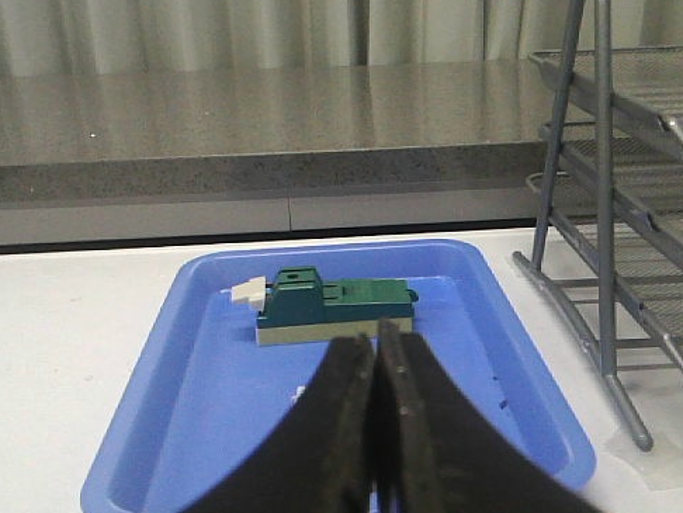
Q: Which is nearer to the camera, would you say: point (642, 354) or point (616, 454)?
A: point (616, 454)
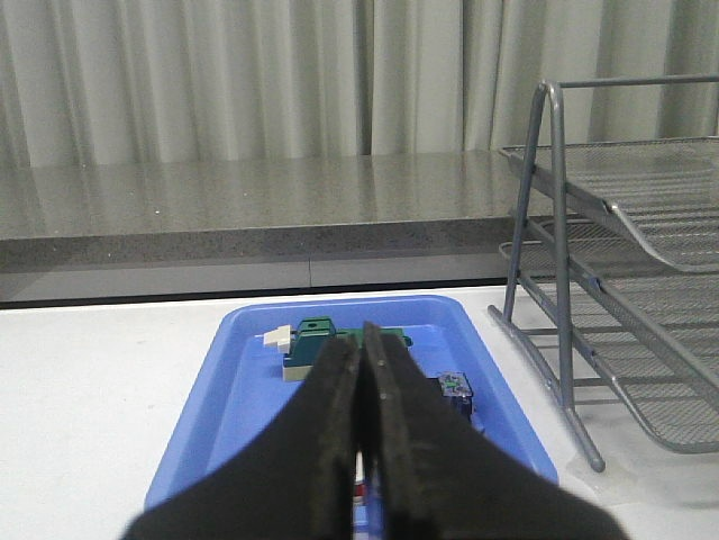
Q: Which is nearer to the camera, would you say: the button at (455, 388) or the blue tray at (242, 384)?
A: button
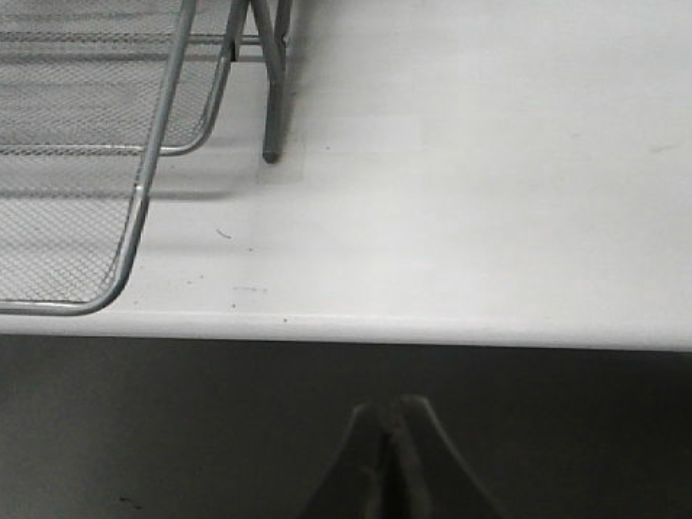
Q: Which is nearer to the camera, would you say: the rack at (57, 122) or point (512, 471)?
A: rack at (57, 122)
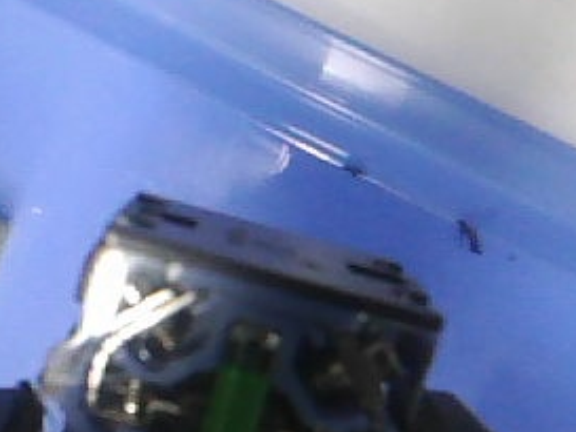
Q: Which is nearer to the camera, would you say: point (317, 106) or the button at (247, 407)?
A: button at (247, 407)
